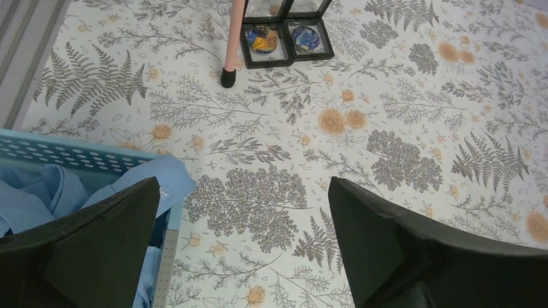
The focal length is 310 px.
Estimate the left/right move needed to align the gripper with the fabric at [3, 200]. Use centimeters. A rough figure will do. 17cm to the left.
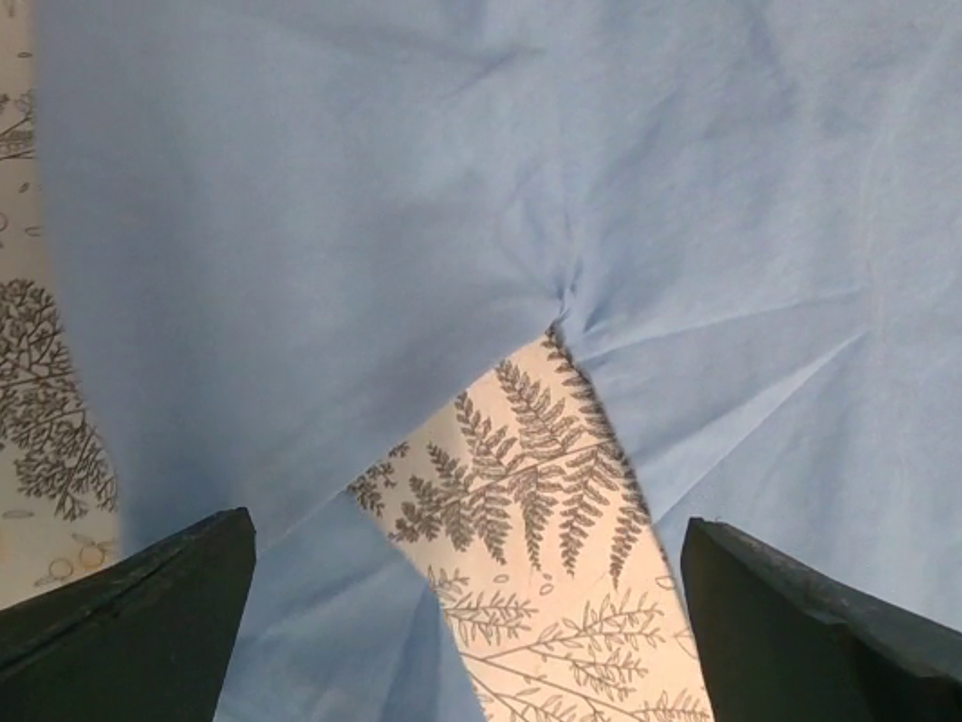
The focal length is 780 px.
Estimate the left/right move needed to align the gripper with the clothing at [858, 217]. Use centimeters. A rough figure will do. 14cm to the right.
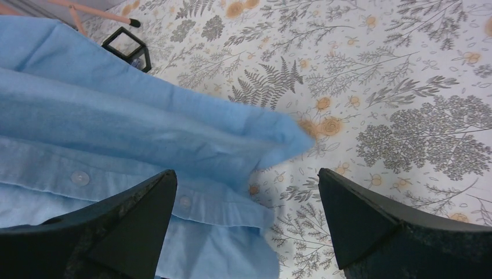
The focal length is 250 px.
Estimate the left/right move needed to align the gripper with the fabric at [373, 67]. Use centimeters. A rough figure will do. 18cm to the right.
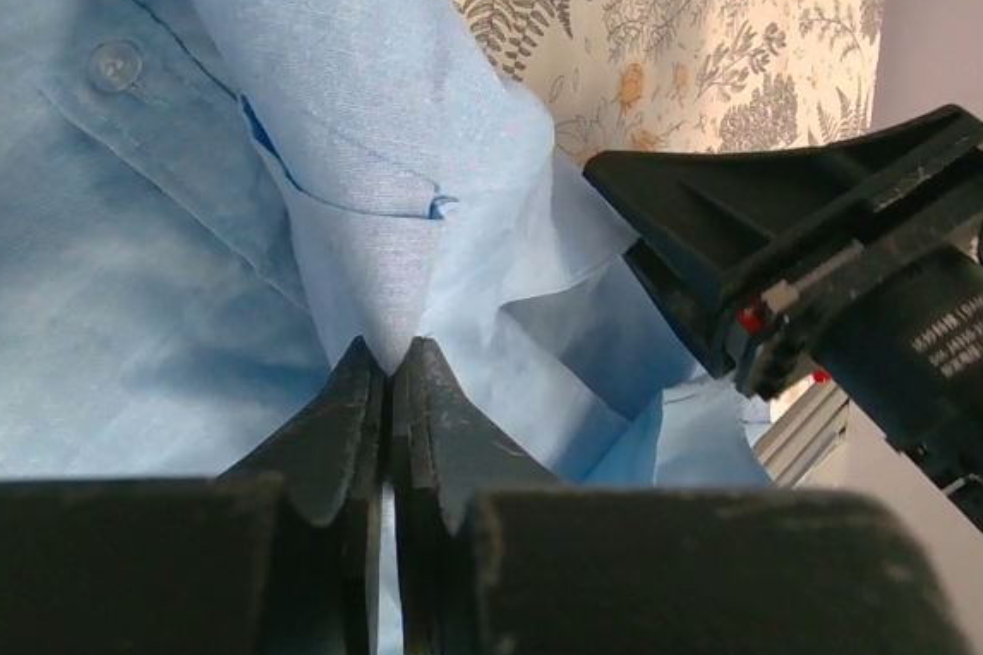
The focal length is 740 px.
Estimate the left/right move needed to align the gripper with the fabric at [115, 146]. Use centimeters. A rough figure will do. 6cm to the left.
